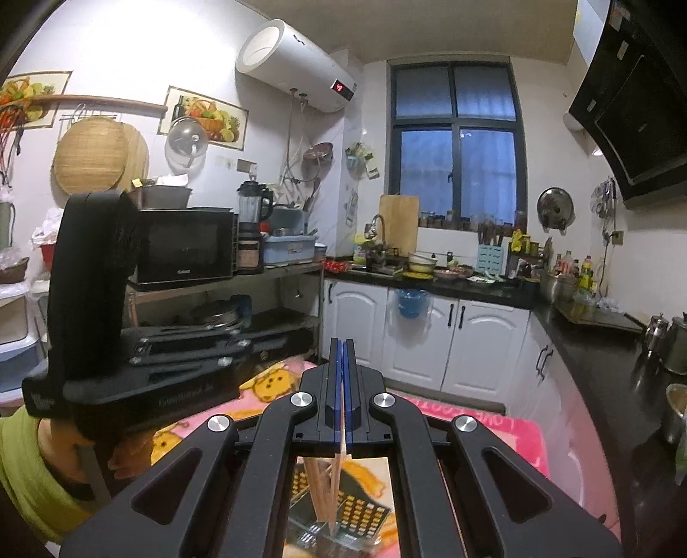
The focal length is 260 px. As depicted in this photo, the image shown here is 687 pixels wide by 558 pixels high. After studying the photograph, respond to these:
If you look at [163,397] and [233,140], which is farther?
[233,140]

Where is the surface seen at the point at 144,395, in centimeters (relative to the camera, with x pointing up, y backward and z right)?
(-4.1, -6.9, -7.1)

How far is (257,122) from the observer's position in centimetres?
141.8

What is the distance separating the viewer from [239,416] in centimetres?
53.7

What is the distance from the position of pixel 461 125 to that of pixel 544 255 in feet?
3.93

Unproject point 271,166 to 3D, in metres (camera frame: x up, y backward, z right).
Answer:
(0.772, -1.605, -0.467)

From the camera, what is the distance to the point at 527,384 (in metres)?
0.91

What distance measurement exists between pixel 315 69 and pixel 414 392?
6.958 feet

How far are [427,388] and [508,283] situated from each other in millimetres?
848

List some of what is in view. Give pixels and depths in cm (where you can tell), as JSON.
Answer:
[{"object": "microwave", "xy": [185, 245], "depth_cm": 82.9}, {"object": "green sleeve", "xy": [26, 472]}, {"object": "chopstick", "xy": [335, 480]}]

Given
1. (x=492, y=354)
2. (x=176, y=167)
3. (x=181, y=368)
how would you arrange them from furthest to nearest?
(x=492, y=354), (x=176, y=167), (x=181, y=368)

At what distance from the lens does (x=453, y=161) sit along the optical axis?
5.910 ft

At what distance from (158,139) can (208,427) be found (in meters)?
1.43

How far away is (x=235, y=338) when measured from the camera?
0.15 m

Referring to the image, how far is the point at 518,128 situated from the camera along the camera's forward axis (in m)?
1.44

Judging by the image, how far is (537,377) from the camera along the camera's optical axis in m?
0.79

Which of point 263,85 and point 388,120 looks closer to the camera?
point 263,85

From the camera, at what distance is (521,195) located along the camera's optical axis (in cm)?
151.6
